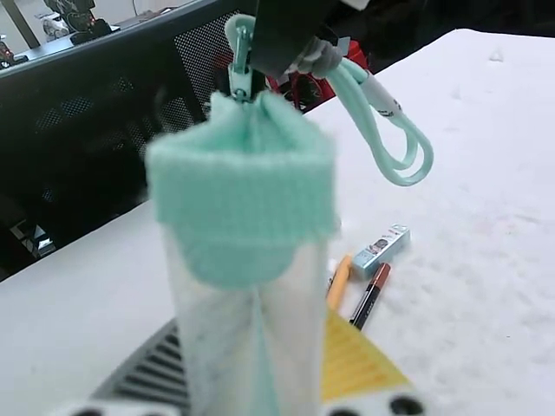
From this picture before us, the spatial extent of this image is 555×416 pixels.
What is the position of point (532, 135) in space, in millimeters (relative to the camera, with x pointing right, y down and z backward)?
(264, -78, -407)

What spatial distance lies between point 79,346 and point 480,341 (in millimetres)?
339

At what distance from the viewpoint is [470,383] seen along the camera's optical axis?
24.2 centimetres

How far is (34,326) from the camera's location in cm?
40.8

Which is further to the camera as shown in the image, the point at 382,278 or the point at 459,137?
the point at 459,137

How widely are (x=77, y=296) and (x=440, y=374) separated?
1.194 feet

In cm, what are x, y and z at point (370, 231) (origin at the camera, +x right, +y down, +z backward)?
(8.8, 2.0, -36.9)

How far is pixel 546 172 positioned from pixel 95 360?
442 millimetres

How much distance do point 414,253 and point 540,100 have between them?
27.4 cm

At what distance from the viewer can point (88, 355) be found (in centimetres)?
35.4

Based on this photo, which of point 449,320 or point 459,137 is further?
point 459,137

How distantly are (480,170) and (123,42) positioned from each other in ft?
1.398

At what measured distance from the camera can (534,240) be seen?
308 millimetres

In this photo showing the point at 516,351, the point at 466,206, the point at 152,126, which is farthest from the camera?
the point at 152,126

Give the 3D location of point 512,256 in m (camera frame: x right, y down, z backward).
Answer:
(0.181, 0.035, -0.303)

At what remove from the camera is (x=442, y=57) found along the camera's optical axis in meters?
0.621

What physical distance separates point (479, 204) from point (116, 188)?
0.501m

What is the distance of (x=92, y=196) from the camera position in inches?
23.77

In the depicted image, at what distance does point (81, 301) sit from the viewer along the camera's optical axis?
0.418m

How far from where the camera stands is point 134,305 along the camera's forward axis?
38.8 centimetres

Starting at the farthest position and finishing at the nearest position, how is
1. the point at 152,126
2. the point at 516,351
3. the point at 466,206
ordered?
1. the point at 152,126
2. the point at 466,206
3. the point at 516,351

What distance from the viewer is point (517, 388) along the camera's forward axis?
232 millimetres

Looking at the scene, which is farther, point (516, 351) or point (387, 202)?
point (387, 202)
